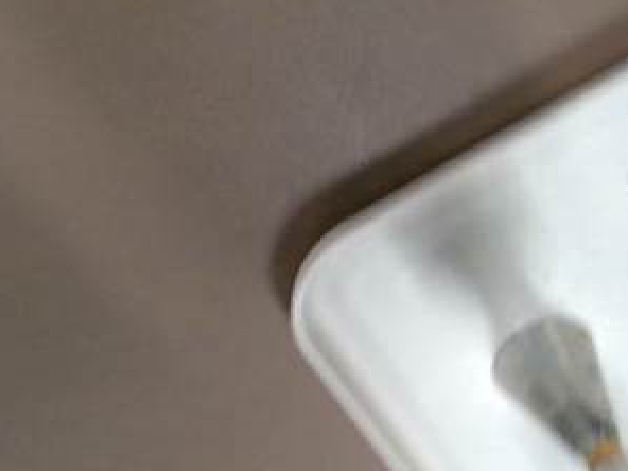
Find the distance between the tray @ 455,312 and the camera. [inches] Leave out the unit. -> 11.8
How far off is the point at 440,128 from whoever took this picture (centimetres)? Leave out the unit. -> 26.1
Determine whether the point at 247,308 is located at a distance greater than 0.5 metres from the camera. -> no
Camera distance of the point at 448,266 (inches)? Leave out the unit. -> 11.3
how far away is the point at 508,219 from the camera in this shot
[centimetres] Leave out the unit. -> 28.3
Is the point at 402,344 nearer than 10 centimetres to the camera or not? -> no
